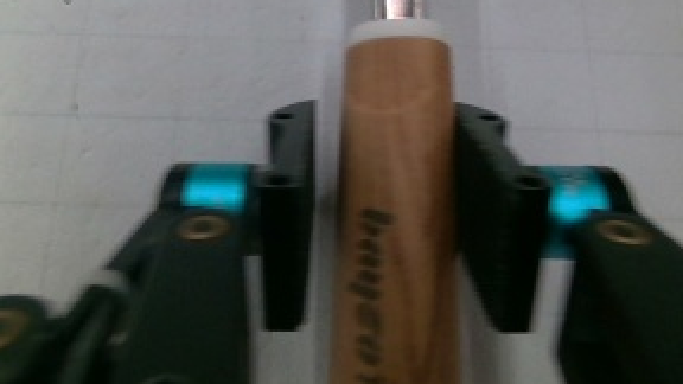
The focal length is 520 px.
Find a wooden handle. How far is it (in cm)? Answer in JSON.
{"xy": [397, 131], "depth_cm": 8.2}
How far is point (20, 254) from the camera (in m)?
0.107
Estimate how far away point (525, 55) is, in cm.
12.3
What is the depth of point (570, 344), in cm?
6.6
